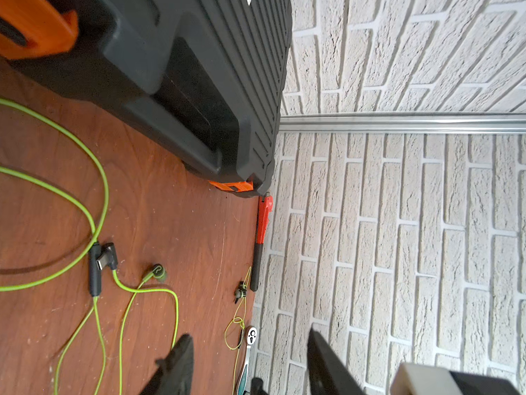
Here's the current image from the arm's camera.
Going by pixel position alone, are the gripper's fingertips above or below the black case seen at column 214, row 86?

below

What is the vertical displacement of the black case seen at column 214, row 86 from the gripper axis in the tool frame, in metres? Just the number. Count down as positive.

-0.084

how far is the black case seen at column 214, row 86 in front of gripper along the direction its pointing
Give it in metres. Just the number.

0.124

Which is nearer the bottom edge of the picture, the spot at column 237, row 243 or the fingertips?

the fingertips

